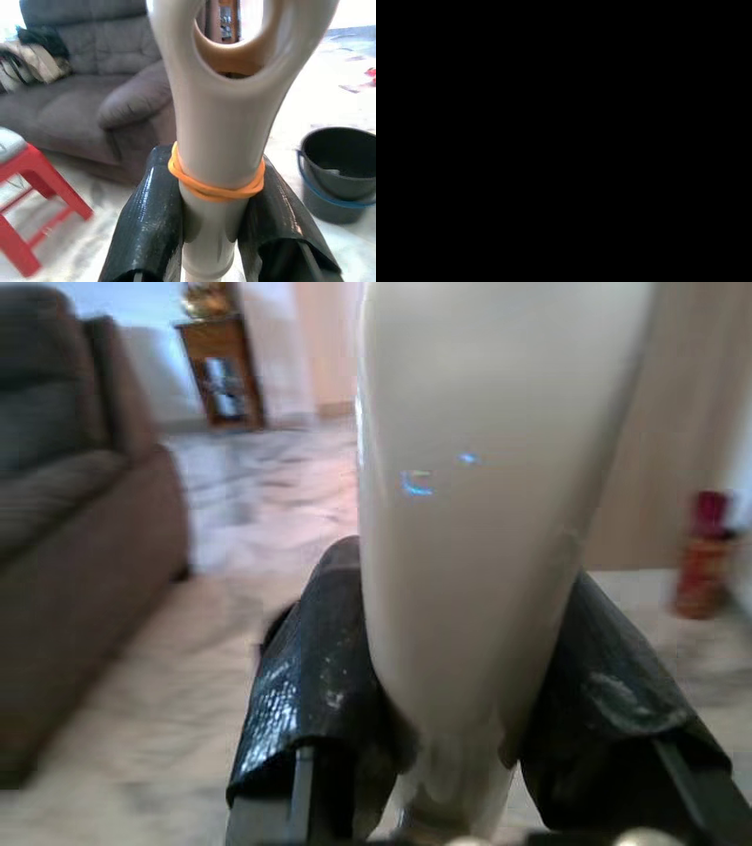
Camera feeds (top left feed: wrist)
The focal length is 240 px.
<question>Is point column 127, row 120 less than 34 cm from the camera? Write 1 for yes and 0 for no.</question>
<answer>0</answer>
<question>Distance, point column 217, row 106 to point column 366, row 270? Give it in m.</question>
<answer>1.002 m</answer>
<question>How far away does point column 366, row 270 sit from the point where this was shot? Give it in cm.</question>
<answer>77.6 cm</answer>
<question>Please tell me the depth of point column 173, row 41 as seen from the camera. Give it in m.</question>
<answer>0.060 m</answer>
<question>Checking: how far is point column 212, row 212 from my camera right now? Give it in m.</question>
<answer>0.064 m</answer>
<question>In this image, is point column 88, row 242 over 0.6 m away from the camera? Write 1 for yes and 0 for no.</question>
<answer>1</answer>
